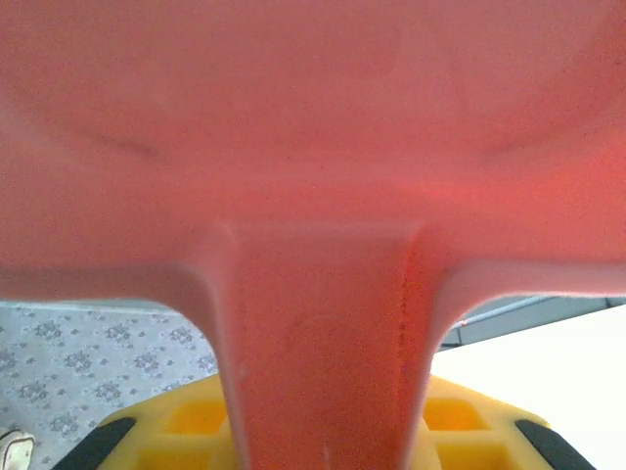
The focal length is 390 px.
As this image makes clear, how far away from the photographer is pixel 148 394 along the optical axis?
77.9 centimetres

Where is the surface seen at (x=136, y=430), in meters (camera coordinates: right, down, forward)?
(-0.029, 0.031, 0.061)

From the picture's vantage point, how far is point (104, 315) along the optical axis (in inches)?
32.04

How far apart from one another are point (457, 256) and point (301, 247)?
0.78 inches

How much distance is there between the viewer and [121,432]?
6.0 centimetres

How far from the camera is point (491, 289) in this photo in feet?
0.16

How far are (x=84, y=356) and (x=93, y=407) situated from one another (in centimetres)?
10.1

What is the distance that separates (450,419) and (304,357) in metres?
0.03

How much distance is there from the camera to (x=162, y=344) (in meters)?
0.83

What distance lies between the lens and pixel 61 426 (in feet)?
2.33

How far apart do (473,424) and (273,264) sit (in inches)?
1.81

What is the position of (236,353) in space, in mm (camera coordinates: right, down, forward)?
(-11, 16, 53)

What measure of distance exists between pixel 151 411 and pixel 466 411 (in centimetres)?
5.5

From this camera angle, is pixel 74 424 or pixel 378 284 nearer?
pixel 378 284

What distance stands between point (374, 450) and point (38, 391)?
89.5 centimetres

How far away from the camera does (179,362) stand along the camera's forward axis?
2.699ft

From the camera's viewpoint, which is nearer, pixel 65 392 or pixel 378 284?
pixel 378 284

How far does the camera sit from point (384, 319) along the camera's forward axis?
52 mm

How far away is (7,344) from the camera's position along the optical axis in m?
0.74

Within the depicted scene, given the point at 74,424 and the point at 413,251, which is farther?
the point at 74,424

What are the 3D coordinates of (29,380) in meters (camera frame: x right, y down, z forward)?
(-0.550, 0.276, 0.725)
